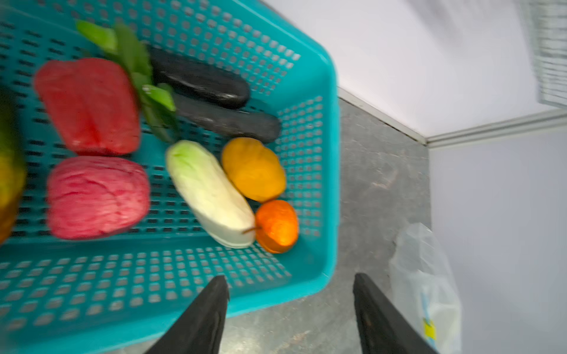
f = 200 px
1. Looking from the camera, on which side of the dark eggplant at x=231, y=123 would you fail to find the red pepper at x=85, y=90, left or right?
right
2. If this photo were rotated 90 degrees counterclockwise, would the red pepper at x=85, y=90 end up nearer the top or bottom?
bottom
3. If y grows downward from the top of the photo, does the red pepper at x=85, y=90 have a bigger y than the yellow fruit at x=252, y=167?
no
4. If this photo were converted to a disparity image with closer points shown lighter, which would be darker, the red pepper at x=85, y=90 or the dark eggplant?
the dark eggplant
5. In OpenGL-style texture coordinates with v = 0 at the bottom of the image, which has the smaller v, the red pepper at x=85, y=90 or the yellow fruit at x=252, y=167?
the yellow fruit
